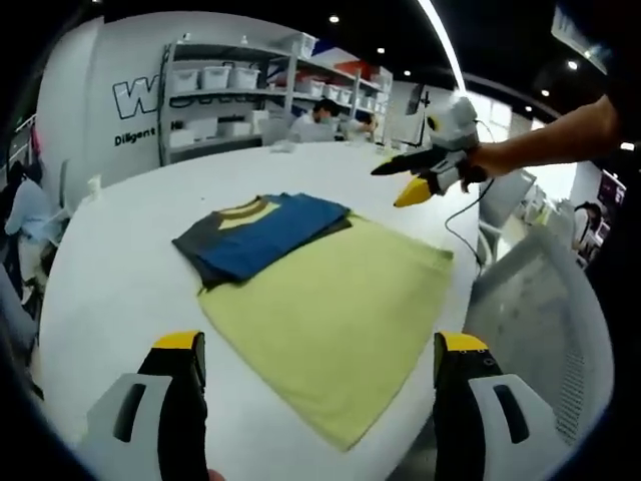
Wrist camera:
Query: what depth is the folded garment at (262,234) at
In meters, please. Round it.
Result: Around 0.35 m.
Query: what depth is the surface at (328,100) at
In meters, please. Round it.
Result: Around 1.72 m.
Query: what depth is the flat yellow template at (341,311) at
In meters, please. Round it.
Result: Around 0.25 m.
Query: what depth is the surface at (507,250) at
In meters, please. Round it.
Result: Around 0.75 m.
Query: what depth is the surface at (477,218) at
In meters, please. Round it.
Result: Around 0.58 m.
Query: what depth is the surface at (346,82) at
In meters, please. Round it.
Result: Around 3.28 m.
